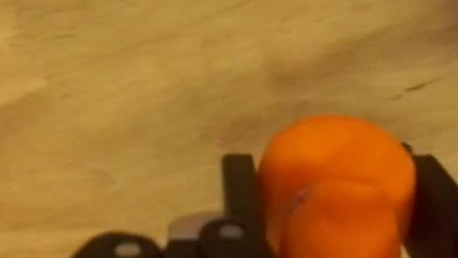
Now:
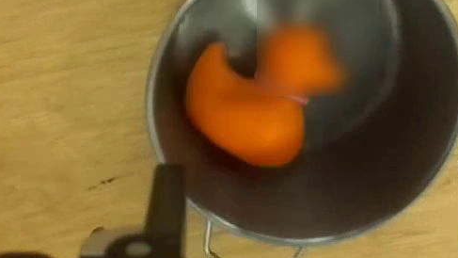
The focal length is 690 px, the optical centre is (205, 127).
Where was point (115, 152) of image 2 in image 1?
[427, 53]
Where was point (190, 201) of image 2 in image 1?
out of view
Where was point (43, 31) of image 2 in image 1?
out of view
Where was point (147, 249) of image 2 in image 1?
on the gripper
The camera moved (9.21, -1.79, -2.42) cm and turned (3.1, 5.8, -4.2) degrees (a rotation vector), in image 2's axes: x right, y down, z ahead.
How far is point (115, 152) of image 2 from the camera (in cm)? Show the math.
Match in image 1: (427, 53)
Lens distortion: small
With the camera's turn undone = (427, 53) rotated by (-3.1, -5.8, 4.2) degrees = (355, 105)
Shift in x = 355 − 115 = 240 px
Pixels from centre = 355 − 205 = 150 px
Depth = (focal length × move right − pixels from centre × move ahead) / shift = (690 × 9.21 − 150 × (-2.42)) / 240 = (6354.9 − (-363)) / 240 = 6717.9 / 240 = 28.0 cm
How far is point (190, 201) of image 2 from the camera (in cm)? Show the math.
Match in image 1: out of view, so can't triangulate
Depth by eye ≈ 21.0 cm
